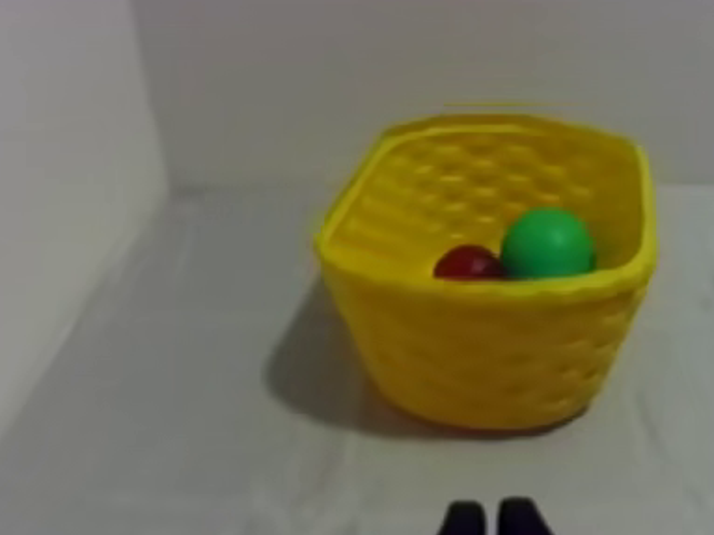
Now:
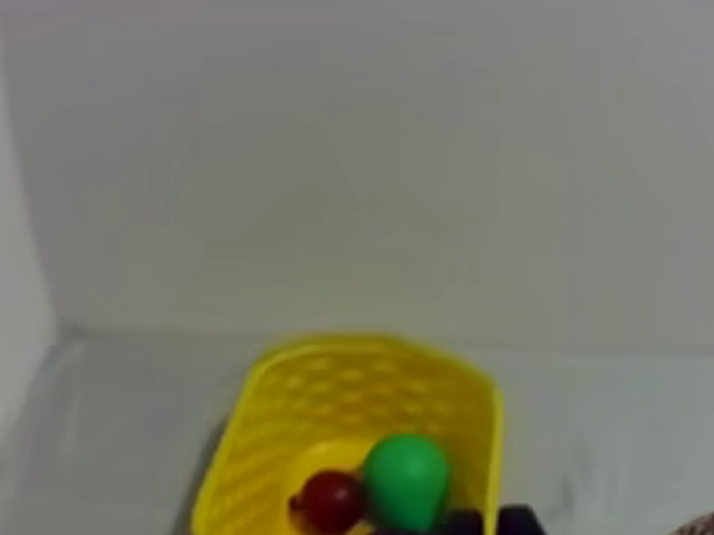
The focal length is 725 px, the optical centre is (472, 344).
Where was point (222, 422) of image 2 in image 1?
hidden
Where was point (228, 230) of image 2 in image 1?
[349, 66]
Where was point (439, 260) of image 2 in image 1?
[563, 84]
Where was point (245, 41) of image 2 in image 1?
out of view
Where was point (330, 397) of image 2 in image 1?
[461, 187]
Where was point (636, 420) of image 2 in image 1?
out of view
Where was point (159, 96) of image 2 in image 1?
out of view
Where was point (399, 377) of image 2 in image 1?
[533, 159]
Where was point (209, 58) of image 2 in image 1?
out of view
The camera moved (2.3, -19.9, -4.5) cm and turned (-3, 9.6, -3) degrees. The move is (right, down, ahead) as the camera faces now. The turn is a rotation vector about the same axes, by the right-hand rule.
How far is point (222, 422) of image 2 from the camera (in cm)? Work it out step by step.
Same point in image 1: hidden, so can't triangulate
Estimated depth ≈ 64.6 cm
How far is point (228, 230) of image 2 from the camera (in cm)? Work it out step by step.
Same point in image 1: (349, 66)
Lens distortion: too large to triangulate
Estimated depth ≈ 65.1 cm
